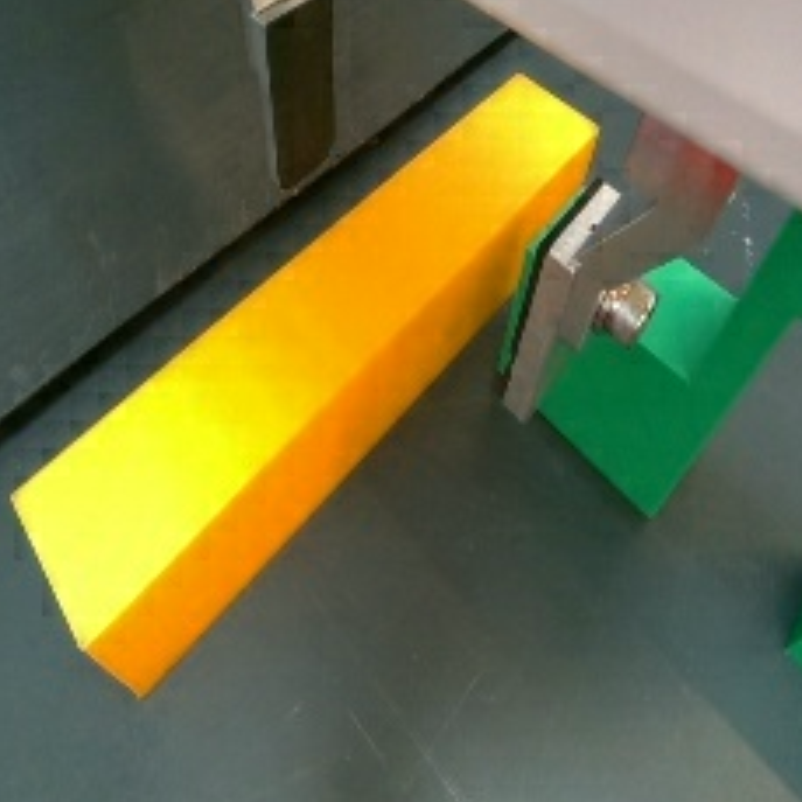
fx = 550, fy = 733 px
Give me the longest visible dimension of the long yellow-orange rectangular bar. Give it in centimeters.
=> ~19.4 centimetres
Distance of the long yellow-orange rectangular bar from the lens, in centimeters?
=> ~12.6 centimetres
